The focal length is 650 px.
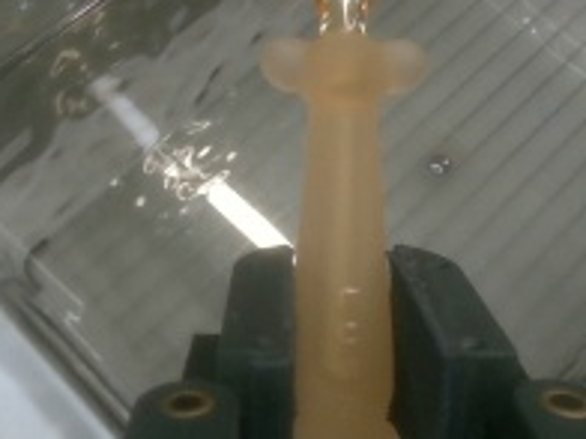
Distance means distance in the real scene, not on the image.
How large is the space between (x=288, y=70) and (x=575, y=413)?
0.06m

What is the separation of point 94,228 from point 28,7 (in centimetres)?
7.4

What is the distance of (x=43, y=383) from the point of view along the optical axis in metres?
0.20

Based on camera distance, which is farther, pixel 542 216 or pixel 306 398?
pixel 542 216

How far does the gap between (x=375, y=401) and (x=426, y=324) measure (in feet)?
0.04

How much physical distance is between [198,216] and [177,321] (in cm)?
3.6

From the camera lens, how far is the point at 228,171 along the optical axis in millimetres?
227

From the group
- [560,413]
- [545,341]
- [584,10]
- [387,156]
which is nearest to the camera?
[560,413]

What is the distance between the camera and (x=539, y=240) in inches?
8.76

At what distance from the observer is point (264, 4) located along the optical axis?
231 mm

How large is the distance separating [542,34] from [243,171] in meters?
0.13

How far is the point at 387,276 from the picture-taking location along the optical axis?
86 mm

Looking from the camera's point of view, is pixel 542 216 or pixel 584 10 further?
pixel 584 10

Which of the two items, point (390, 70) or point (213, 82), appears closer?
point (390, 70)

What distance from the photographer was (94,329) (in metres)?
0.20

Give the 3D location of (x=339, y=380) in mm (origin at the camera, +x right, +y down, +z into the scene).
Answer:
(6, 20, 80)

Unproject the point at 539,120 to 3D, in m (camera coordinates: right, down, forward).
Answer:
(0.089, -0.036, 0.239)

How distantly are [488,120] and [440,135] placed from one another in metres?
0.02

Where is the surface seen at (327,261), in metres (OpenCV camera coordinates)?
(0.004, 0.005, 0.084)

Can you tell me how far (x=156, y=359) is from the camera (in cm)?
20.3

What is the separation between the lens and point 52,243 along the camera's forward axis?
0.706 ft

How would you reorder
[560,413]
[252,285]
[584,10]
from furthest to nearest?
[584,10], [252,285], [560,413]

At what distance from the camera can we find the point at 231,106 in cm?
23.6
